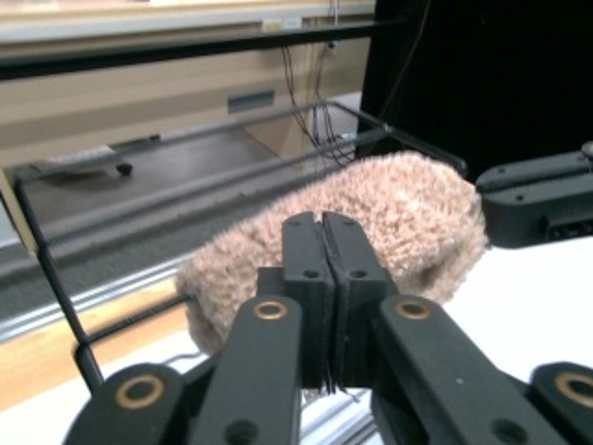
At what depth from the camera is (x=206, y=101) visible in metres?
1.448

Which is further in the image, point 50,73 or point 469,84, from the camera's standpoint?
point 469,84

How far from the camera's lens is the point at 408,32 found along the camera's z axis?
1390 mm

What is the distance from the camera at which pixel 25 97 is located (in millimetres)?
1091

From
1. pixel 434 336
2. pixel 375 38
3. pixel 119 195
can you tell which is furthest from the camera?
pixel 119 195

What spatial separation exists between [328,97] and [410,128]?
389 mm

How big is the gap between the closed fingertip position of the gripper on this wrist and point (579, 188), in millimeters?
101

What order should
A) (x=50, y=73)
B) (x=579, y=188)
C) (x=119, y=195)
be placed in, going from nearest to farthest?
(x=579, y=188), (x=50, y=73), (x=119, y=195)

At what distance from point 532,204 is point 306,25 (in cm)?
153.7

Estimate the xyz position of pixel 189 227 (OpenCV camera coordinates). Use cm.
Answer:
(-40.1, 1.7, 149.5)

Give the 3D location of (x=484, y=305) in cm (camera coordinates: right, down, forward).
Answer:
(22.9, 10.1, 50.2)

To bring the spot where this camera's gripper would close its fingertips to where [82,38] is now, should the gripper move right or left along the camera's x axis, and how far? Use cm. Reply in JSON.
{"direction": "left", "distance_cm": 59.0}

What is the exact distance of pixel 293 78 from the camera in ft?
5.304

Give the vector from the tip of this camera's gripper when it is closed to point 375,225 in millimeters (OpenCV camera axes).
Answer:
(25, -7, 38)

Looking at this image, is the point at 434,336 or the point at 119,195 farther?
the point at 119,195

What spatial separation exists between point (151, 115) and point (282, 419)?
1443mm

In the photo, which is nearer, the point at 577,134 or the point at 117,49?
the point at 117,49

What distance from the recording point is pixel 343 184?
0.514 ft

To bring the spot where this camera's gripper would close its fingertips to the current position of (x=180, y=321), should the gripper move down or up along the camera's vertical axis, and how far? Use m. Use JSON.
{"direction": "down", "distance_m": 0.105}

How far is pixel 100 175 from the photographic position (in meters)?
1.706

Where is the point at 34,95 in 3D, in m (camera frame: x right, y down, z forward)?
(-0.746, -0.362, 1.101)

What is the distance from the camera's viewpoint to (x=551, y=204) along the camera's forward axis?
0.478 feet

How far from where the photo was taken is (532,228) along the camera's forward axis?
0.152 m

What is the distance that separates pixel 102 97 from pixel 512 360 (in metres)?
1.264

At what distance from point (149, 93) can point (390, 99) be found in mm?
843

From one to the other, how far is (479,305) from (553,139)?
100.0 cm

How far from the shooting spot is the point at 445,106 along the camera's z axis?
153.7 cm
